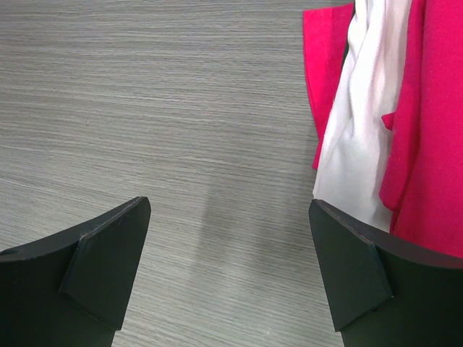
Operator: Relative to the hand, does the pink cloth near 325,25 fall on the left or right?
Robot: right
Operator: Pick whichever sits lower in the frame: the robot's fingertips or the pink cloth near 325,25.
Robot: the robot's fingertips
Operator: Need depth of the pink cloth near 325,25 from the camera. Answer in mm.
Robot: 234
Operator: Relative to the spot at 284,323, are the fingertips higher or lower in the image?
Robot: higher
